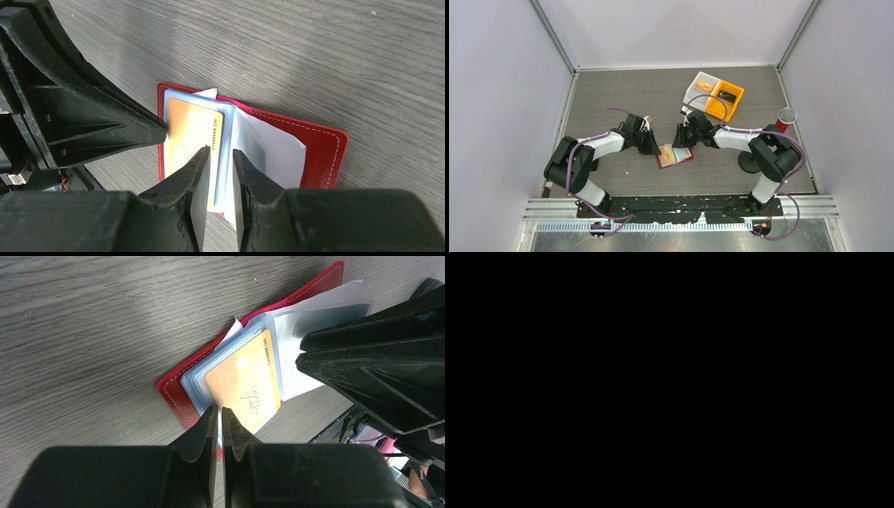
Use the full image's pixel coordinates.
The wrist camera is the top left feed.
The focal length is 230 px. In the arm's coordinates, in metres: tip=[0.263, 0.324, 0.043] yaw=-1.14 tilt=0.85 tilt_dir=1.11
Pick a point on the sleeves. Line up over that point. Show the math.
Sleeves: pixel (246, 144)
Going straight down, the gripper lands at: (242, 141)
Gap right in the picture: about 0.011 m
Gap up in the picture: about 0.002 m
Picture right, in the arm's axes = (cos(yaw), sin(yaw)) = (cos(-1.14), sin(-1.14)) = (0.418, -0.909)
Picture up, in the arm's axes = (-sin(yaw), cos(yaw)) = (0.909, 0.418)
Move = gap right * picture right + gap up * picture up = 0.011 * (0.418, -0.909) + 0.002 * (0.909, 0.418) = (0.006, -0.009) m
Goal = tip + move = (0.263, 0.324) + (0.006, -0.009) = (0.269, 0.315) m
Distance to move = sqrt(0.006^2 + (-0.009)^2) = 0.011 m
Lined up before the move (within 0.02 m)? 0.011 < 0.02, so yes
